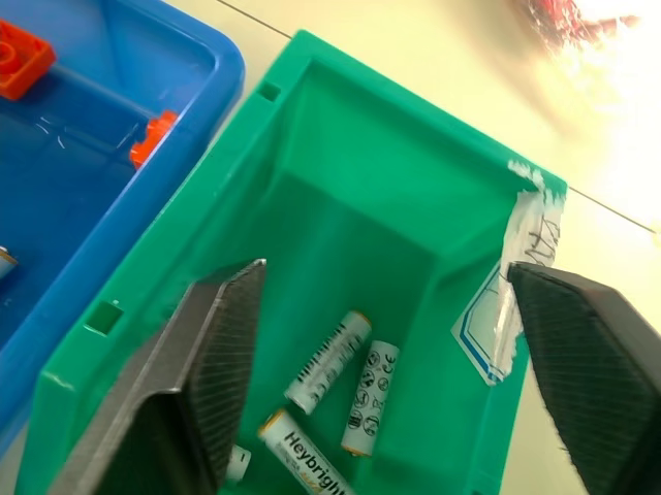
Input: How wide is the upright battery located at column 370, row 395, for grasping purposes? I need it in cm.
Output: 1.4
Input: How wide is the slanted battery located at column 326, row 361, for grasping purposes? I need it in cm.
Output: 1.5
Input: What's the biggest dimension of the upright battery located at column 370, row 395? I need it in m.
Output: 0.052
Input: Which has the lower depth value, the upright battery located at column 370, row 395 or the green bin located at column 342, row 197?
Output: upright battery
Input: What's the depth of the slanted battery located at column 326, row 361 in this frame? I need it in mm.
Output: 187
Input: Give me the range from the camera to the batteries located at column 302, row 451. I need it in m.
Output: 0.169
